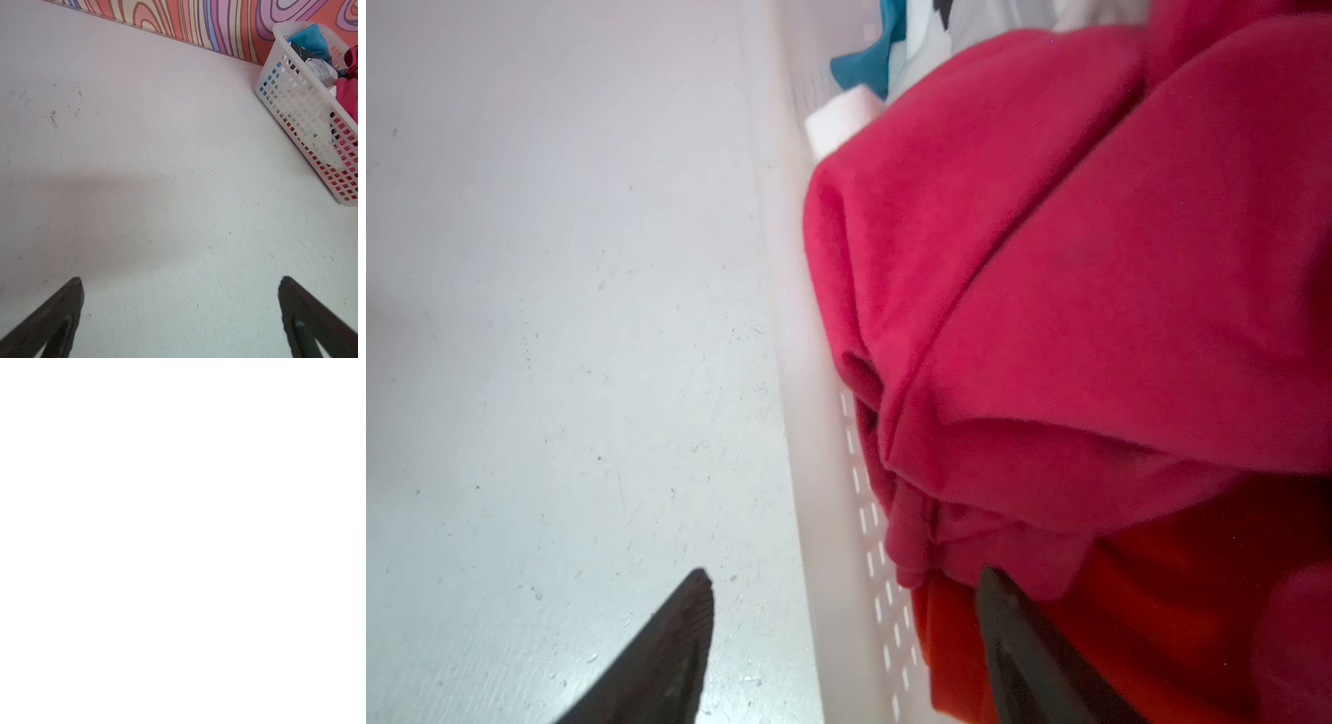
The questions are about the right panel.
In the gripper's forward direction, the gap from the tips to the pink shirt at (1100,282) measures 0.021 m.
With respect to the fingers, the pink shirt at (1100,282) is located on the right.
